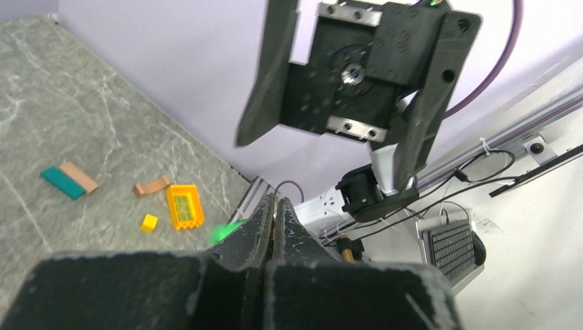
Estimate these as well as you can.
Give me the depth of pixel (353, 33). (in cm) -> 22.0
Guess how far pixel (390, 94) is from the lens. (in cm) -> 22.4
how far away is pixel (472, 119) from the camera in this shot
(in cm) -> 73.1
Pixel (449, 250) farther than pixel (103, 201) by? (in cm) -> 10.1
